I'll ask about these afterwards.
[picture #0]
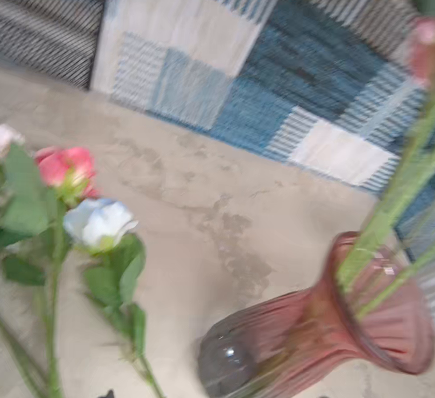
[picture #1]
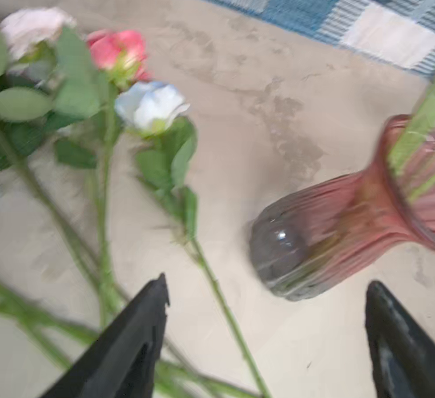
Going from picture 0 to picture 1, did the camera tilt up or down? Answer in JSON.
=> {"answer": "down"}
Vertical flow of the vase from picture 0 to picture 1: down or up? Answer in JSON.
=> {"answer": "up"}
